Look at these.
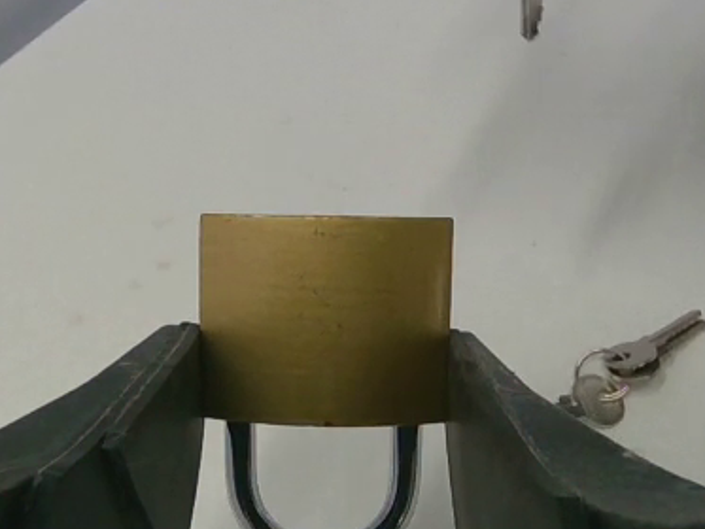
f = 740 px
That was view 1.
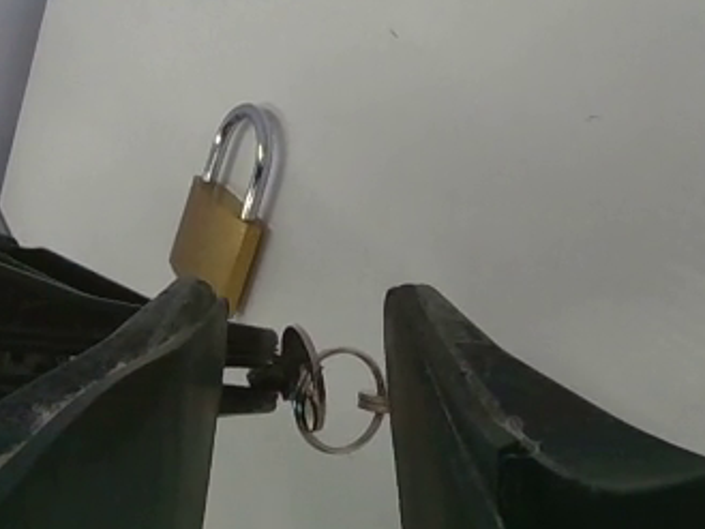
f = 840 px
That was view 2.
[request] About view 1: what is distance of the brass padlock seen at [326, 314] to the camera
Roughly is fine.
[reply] approximately 14 centimetres
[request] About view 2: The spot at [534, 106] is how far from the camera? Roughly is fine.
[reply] approximately 27 centimetres
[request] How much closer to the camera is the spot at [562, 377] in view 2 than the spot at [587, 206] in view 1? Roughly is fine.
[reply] 6 centimetres
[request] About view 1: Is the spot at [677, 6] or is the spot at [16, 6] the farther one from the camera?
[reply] the spot at [16, 6]
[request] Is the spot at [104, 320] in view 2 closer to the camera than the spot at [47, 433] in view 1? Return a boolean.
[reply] false
